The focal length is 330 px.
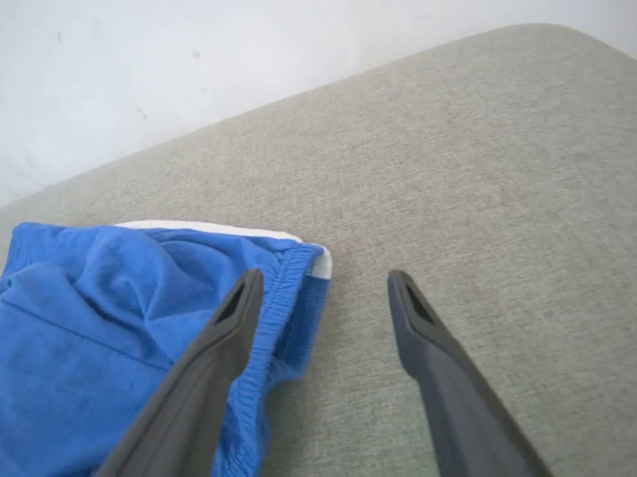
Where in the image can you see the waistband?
[295, 305]

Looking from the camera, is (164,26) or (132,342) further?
(164,26)

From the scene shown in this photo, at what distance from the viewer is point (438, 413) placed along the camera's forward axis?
0.226ft

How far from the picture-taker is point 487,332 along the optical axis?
6.35 inches

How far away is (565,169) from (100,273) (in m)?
0.29

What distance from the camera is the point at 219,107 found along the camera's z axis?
51.3 cm

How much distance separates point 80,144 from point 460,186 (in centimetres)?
59.3

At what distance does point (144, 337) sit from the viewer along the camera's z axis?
174mm

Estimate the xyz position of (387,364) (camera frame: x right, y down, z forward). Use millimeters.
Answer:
(35, 64, 166)

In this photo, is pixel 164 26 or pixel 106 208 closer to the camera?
pixel 106 208

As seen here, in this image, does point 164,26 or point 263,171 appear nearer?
point 263,171

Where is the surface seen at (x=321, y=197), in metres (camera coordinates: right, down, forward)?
(0.002, -0.031, 0.244)

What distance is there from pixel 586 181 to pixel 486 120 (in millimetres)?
87

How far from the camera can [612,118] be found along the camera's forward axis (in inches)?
8.98

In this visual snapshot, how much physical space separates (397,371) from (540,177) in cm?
15.6

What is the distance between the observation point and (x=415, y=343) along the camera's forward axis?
0.08 meters

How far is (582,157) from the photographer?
0.21 meters

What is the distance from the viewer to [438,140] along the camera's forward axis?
25.2cm
